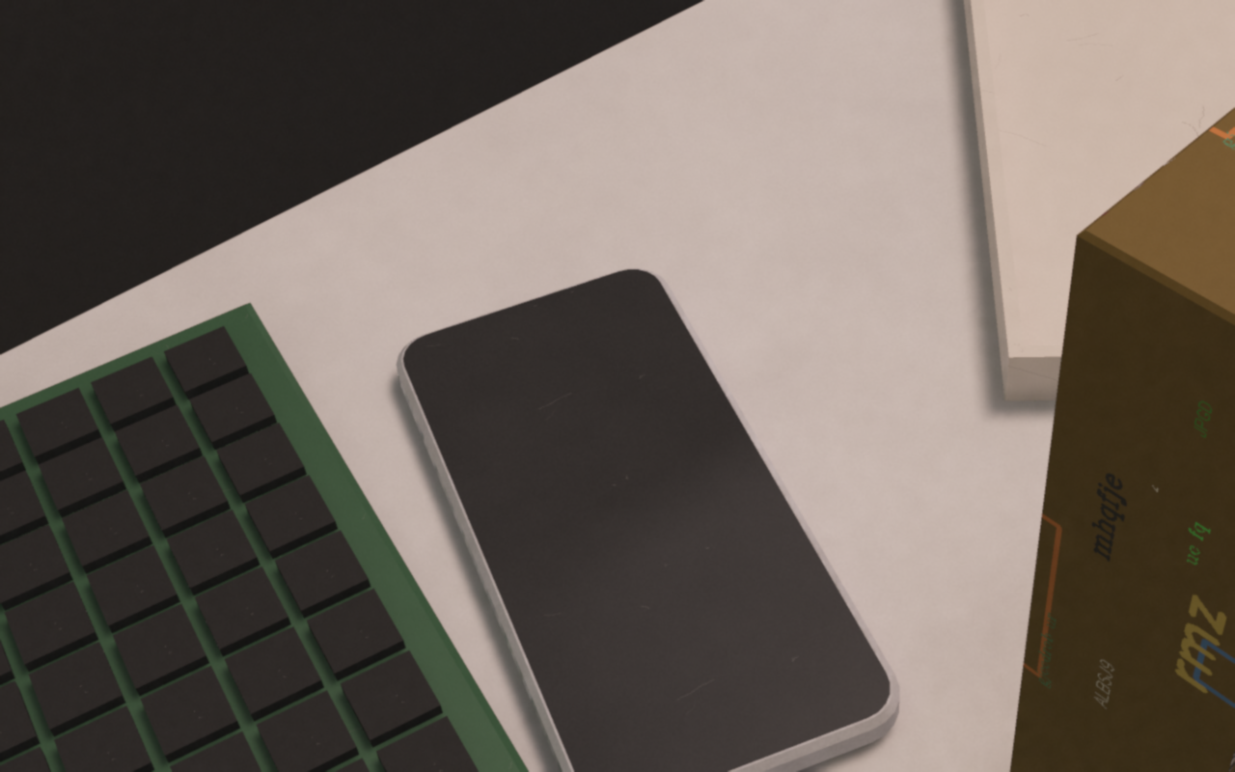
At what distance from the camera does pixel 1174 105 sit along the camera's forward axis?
1.694 ft

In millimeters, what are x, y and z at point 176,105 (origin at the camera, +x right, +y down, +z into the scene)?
(-152, -96, 649)

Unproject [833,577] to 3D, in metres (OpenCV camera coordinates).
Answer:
(0.047, 0.042, 0.414)

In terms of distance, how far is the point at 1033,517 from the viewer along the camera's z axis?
43.0 centimetres

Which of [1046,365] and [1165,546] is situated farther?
[1046,365]

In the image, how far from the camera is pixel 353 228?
20.34 inches

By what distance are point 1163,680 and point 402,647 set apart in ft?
0.577

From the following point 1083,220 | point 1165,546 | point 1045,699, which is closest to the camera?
point 1165,546

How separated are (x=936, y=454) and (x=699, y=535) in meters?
0.063

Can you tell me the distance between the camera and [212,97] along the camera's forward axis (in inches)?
25.84

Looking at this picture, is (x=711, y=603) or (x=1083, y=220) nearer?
(x=711, y=603)

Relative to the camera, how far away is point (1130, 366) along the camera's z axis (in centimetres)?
24.7

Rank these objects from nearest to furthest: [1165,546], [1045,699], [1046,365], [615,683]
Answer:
[1165,546] < [1045,699] < [615,683] < [1046,365]

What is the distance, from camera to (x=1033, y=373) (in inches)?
17.58

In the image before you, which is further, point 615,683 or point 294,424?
point 294,424

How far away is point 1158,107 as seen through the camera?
0.516 meters

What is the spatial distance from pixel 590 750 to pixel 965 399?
13.2 cm

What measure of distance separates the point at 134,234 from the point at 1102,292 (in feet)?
1.607

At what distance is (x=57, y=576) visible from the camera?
422 millimetres

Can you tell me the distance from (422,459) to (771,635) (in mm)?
103

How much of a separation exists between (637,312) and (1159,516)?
227mm

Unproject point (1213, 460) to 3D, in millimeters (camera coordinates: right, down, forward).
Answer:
(77, 10, 245)

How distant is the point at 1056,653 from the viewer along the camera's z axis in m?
0.302
